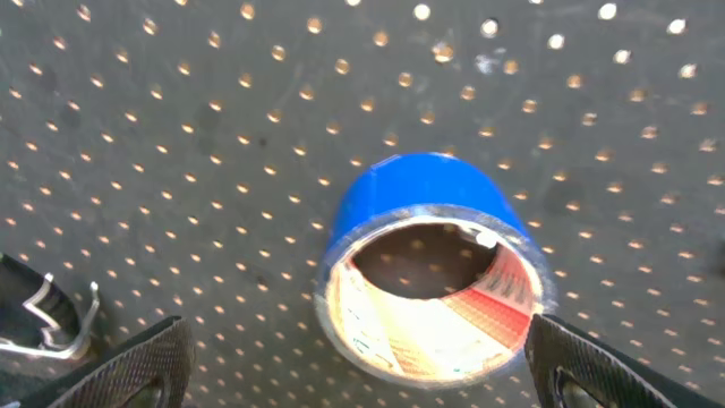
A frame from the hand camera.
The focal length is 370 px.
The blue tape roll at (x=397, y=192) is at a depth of 13 cm.
